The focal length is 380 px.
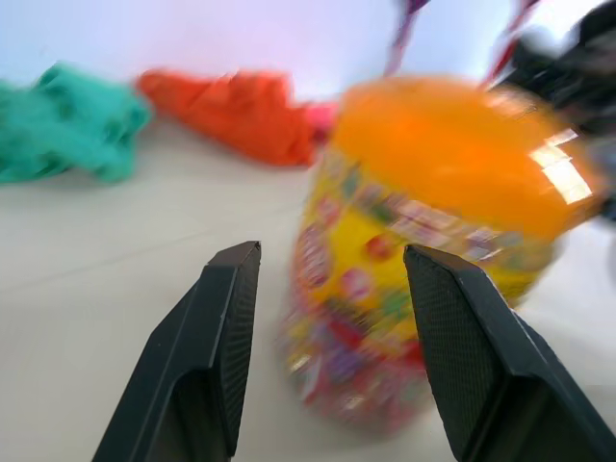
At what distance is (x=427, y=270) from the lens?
88 millimetres

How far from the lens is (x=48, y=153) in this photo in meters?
0.37

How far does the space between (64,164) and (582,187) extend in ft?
1.46

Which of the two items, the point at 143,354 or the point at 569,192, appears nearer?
the point at 143,354

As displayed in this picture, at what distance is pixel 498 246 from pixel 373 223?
4.7 centimetres

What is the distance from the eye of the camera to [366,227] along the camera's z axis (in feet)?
0.52

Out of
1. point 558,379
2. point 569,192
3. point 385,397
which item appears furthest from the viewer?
point 385,397

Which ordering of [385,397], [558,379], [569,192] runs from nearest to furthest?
[558,379] → [569,192] → [385,397]

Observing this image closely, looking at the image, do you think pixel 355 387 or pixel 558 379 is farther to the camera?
pixel 355 387

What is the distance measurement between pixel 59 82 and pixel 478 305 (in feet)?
1.52

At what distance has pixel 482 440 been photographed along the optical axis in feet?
0.21

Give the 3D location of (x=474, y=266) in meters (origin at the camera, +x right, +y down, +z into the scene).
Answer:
(0.035, 0.007, 0.079)

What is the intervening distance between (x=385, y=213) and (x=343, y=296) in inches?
2.02

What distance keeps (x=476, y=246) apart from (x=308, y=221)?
0.277 ft

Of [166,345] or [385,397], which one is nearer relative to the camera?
[166,345]

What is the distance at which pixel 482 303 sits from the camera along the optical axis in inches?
2.64

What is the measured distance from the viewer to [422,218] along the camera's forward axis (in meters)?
0.14

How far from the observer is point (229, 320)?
2.69 inches

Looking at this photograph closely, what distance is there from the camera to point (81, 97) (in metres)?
0.41

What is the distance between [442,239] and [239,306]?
93mm

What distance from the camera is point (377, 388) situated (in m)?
0.20

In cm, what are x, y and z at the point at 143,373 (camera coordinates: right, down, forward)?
(-2.6, 2.3, 6.0)

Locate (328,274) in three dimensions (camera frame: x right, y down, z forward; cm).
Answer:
(1.1, 2.0, 18.2)
